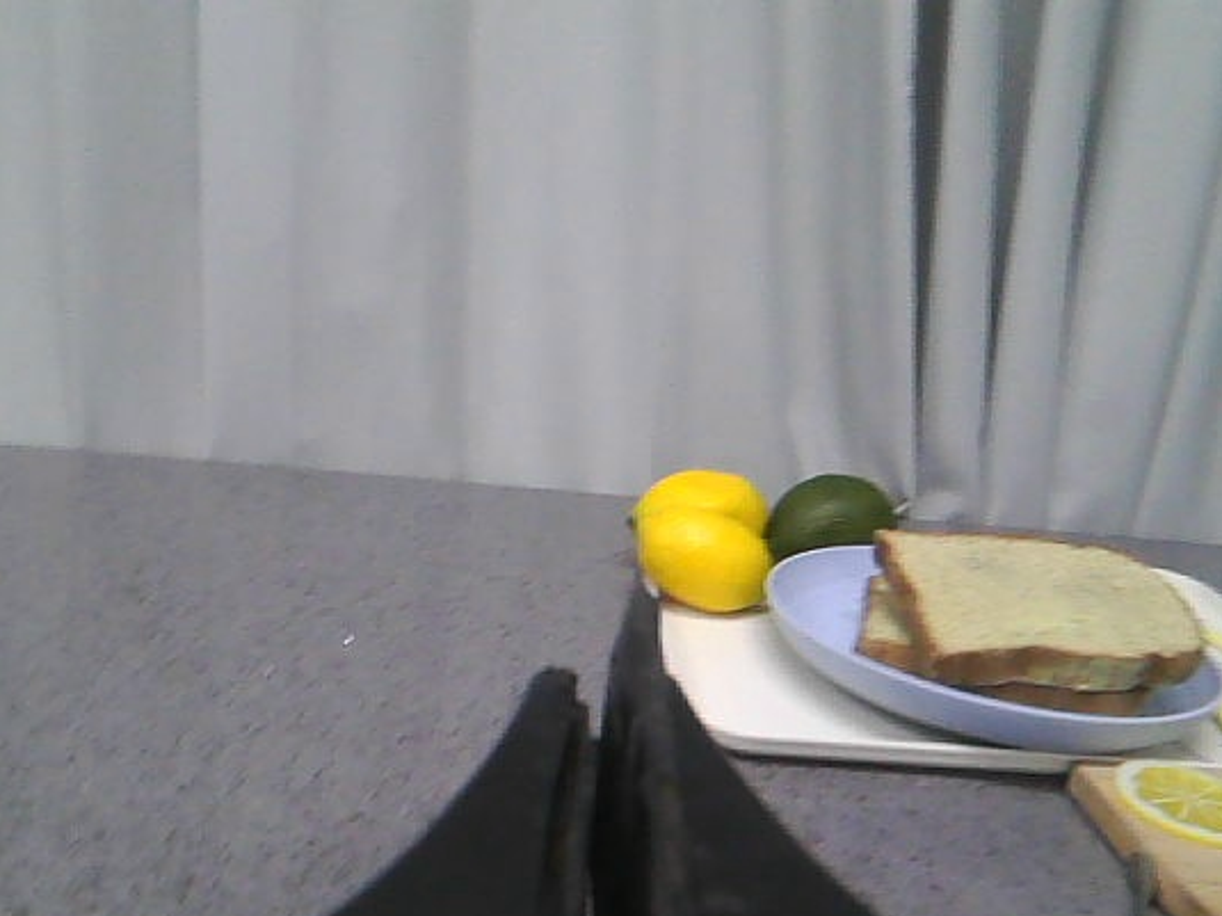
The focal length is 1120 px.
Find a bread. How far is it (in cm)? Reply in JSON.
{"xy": [997, 606], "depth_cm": 53.9}
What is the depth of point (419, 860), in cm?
8.0
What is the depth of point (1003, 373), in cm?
82.4
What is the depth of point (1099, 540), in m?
0.858
